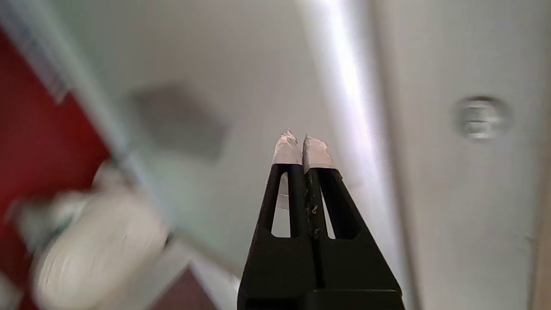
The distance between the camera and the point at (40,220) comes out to 21.9 in.
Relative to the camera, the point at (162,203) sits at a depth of 27.0 in.
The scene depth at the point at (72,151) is 27.6 in.
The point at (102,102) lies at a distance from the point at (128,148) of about 4.1 in.
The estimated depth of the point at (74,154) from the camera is 27.8 in.
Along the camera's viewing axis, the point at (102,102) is 23.8 in out.
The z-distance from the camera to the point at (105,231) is 24.6 in.
